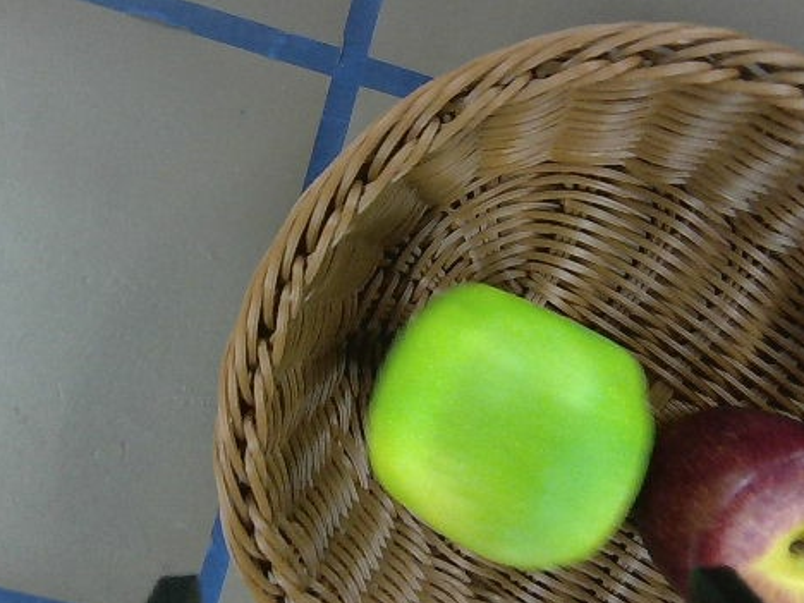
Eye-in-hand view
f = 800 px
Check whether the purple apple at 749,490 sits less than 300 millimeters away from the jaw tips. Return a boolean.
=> true
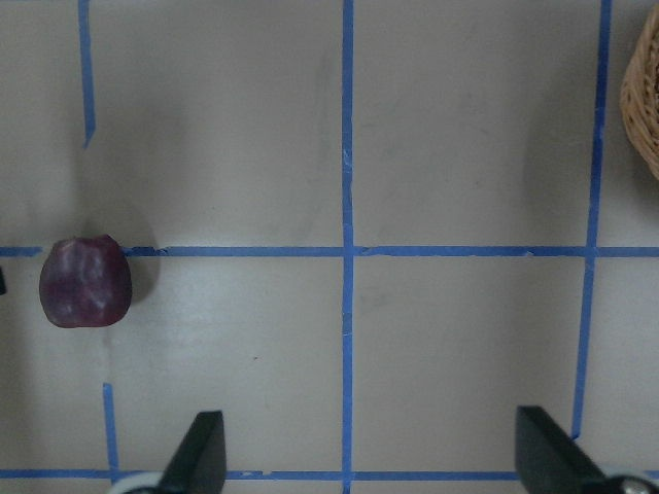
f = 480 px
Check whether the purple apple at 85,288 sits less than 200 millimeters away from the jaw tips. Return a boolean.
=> false
